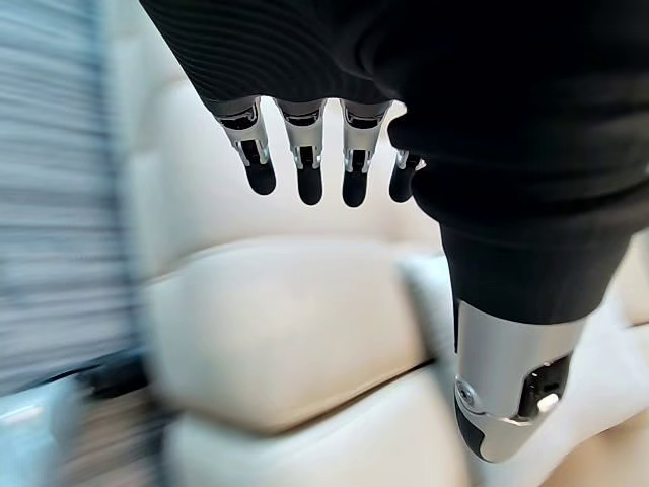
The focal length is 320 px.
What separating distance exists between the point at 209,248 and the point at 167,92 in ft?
0.922

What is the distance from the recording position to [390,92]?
6.7 cm

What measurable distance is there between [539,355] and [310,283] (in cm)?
31.1

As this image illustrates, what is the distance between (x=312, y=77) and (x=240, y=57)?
0.058ft

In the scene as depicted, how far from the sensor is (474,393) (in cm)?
7.7

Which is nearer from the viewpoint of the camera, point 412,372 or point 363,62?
point 363,62

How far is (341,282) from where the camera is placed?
15.44 inches

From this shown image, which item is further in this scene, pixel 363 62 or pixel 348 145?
pixel 348 145

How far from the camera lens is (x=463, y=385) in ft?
0.259

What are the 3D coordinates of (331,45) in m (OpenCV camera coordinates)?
(0.000, -0.044, 0.066)

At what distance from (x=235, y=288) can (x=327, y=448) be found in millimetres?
204

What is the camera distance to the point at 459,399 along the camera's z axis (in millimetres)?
87

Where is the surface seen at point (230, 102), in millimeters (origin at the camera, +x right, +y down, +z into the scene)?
(-32, -50, 101)

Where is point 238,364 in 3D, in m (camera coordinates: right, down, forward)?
(-0.097, 0.111, 0.335)

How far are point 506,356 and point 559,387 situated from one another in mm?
19

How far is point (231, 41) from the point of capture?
70 mm

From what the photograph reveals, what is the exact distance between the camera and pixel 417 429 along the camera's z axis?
432 millimetres

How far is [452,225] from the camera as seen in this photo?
2.44 inches

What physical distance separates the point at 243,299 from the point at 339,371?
0.461ft

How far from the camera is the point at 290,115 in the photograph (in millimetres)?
131

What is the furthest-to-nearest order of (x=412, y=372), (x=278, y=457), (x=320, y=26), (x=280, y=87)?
1. (x=412, y=372)
2. (x=278, y=457)
3. (x=280, y=87)
4. (x=320, y=26)

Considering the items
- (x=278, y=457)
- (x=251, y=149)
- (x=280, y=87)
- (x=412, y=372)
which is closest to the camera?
(x=280, y=87)
